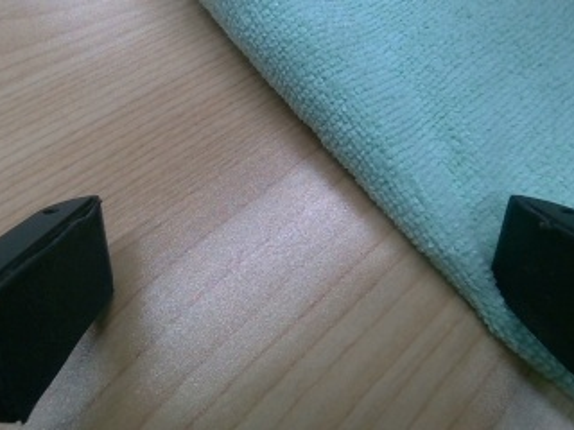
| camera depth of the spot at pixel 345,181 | 4.3 inches |
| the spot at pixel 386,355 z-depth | 3.6 inches |
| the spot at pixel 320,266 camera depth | 3.9 inches |
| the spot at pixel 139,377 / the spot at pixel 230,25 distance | 3.6 inches |
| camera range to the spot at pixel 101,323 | 3.6 inches |
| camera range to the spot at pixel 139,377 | 3.4 inches |
